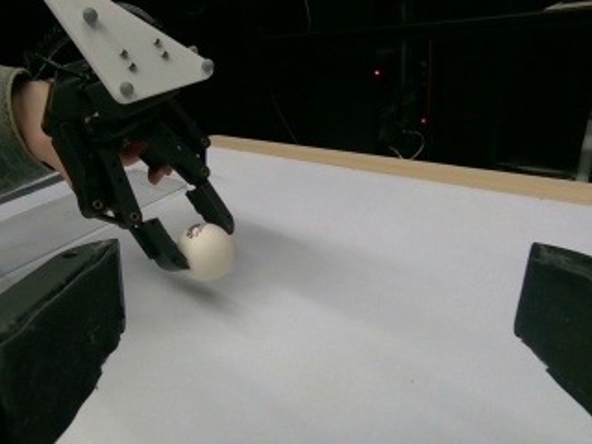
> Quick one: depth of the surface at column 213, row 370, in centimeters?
24 cm
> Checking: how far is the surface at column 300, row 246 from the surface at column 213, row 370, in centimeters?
14 cm
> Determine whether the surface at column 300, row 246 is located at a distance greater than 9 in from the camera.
yes
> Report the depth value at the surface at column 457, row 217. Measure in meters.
0.36 m
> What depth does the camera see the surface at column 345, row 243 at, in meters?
0.35 m
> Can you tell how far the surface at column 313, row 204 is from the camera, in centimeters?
42 cm
